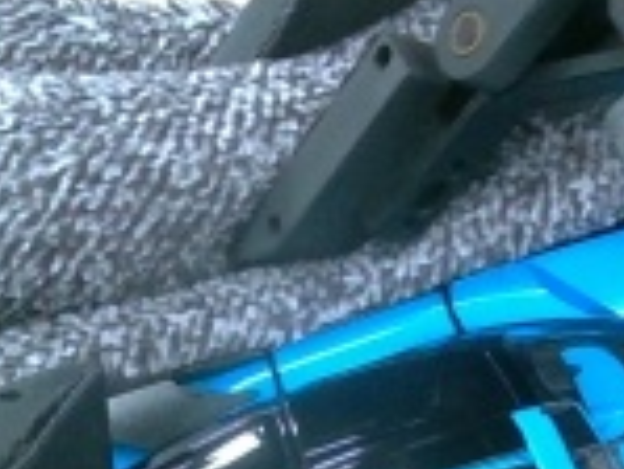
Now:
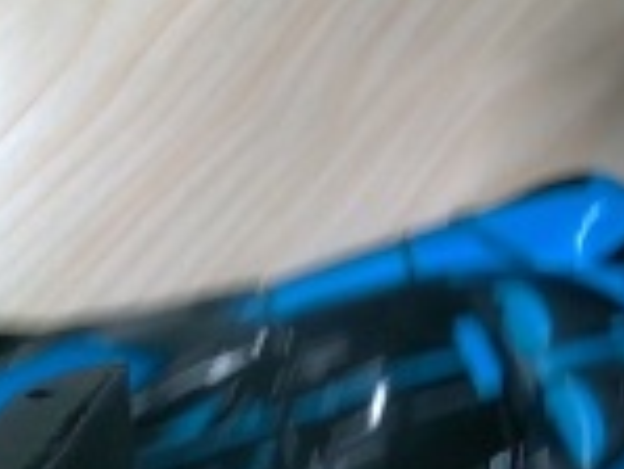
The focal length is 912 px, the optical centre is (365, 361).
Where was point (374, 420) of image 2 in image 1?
out of view
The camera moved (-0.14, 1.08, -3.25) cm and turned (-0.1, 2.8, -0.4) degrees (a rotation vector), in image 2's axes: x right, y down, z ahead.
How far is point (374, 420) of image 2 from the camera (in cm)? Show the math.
In image 1: out of view, so can't triangulate
Depth by eye ~ 13.1 cm
